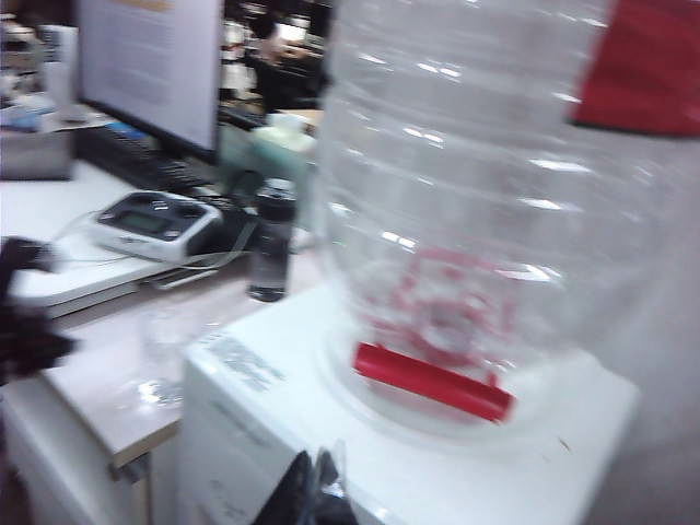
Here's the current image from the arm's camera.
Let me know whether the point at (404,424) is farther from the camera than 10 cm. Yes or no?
Yes.

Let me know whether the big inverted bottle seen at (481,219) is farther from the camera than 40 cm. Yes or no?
No.

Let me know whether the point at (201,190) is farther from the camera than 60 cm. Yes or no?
Yes.

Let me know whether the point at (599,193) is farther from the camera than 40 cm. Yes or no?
No.

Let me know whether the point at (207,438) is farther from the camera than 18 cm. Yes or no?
Yes.

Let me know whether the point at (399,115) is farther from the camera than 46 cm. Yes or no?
No.

